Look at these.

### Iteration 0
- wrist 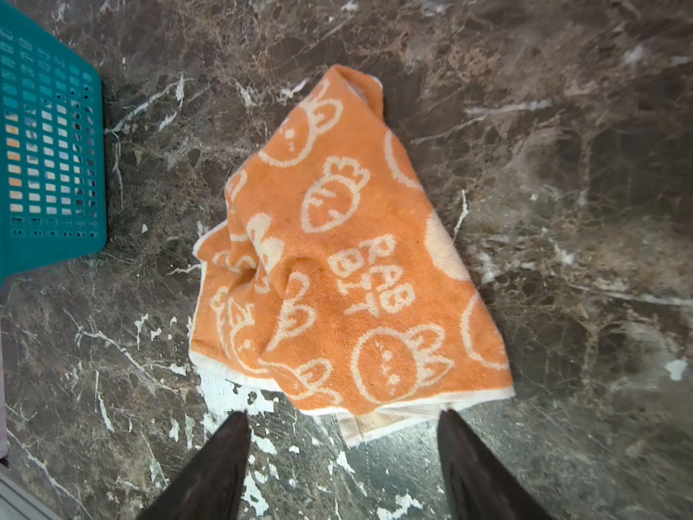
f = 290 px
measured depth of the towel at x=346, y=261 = 7.6 in
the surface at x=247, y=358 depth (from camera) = 9.9 in

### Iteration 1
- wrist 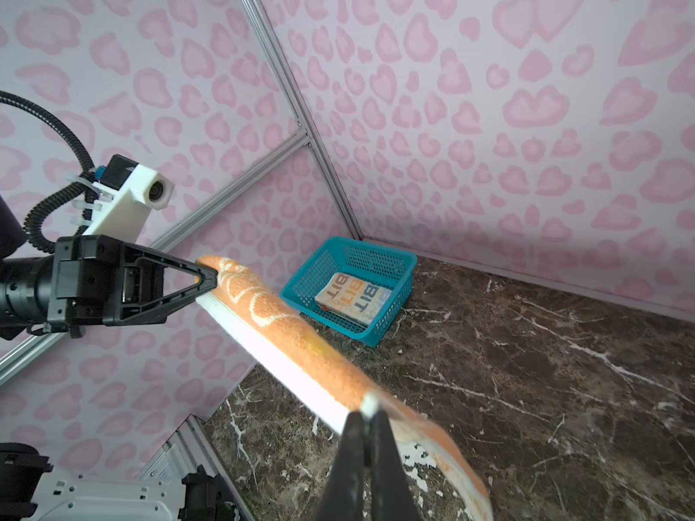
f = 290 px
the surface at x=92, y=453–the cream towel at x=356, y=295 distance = 27.5 in
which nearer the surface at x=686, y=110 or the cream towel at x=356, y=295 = the surface at x=686, y=110

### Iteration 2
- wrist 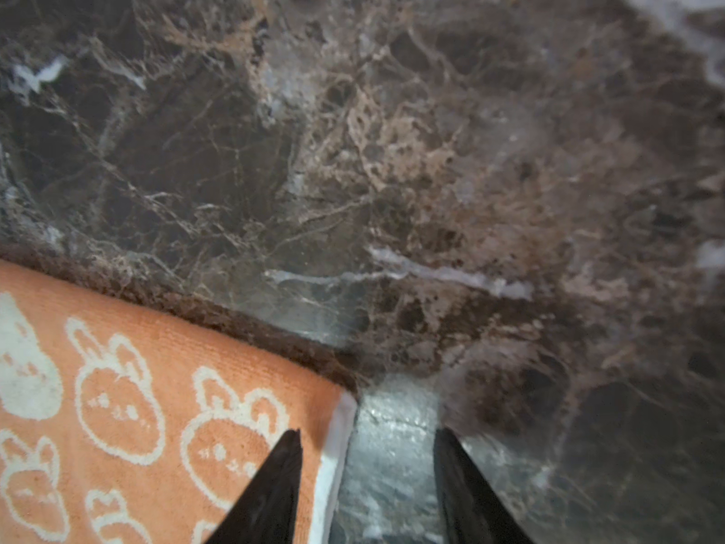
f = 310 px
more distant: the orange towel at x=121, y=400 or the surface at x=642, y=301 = the orange towel at x=121, y=400
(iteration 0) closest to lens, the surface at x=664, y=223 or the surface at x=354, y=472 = the surface at x=664, y=223
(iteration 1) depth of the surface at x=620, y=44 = 14.6 in
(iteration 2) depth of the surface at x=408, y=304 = 3.7 in
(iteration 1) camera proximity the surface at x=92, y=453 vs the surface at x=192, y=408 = the surface at x=92, y=453
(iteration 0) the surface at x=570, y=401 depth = 7.1 in
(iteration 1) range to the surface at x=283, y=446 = 25.7 in
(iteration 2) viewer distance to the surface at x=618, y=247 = 3.0 in
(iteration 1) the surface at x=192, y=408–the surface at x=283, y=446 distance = 13.4 in
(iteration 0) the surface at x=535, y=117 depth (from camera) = 7.0 in
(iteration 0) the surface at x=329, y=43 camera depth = 8.9 in
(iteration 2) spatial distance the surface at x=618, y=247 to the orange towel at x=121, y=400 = 7.2 in
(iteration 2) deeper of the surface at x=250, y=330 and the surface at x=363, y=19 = the surface at x=250, y=330
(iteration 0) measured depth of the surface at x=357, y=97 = 7.7 in
